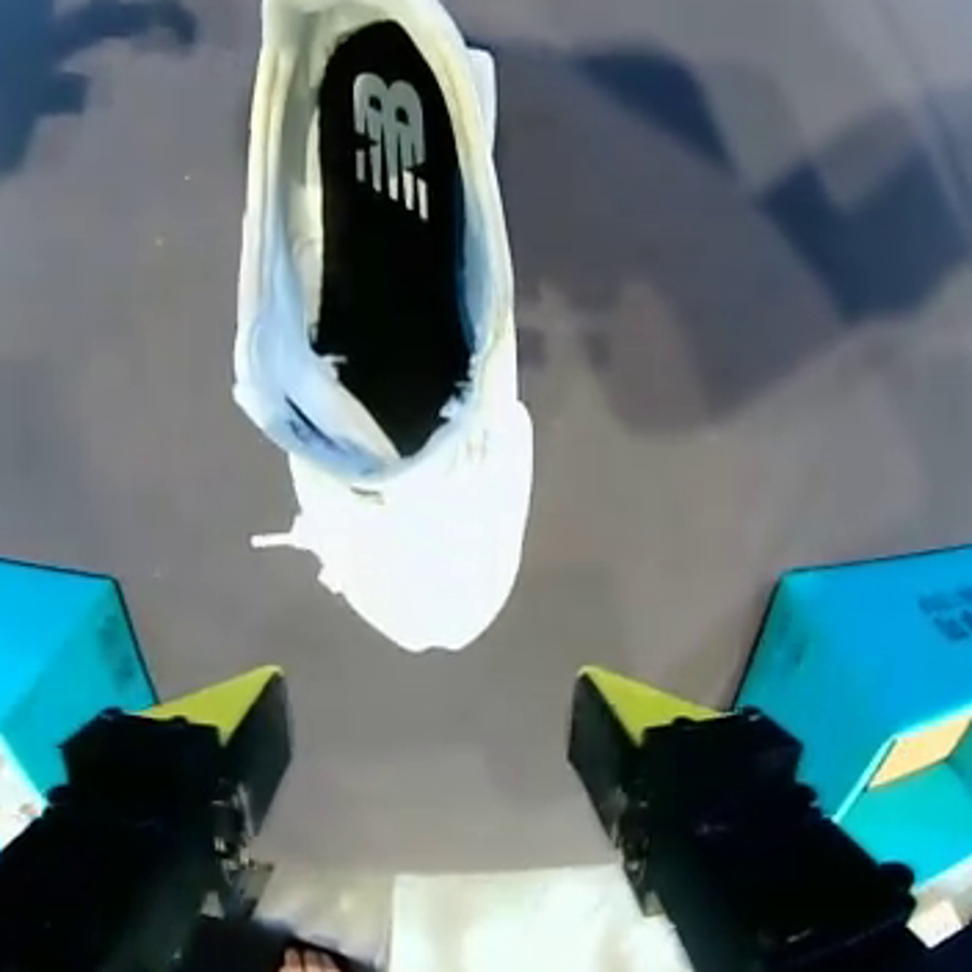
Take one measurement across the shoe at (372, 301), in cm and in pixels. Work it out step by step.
Actual span ≈ 7.5 cm
Edge pixels: (238, 316), (513, 287)
Span in the image = √((513 - 238)² + (316 - 287)²) = 277 px
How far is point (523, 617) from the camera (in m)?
0.32
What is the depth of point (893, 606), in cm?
25.8
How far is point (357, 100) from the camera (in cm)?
19.2
